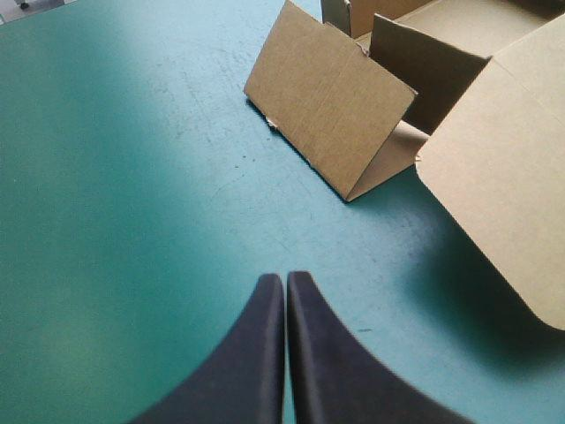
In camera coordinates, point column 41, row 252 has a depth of 35.7 cm.
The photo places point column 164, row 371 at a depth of 28.5 cm.
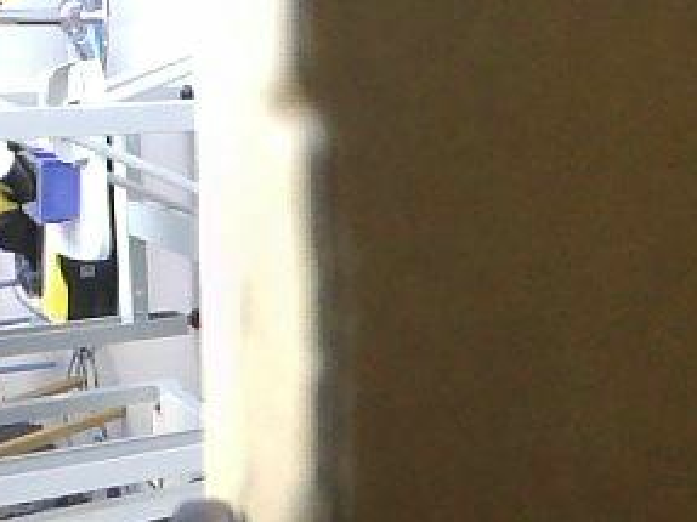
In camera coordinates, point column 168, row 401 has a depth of 286.1 cm.
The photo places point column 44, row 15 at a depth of 379.5 cm.
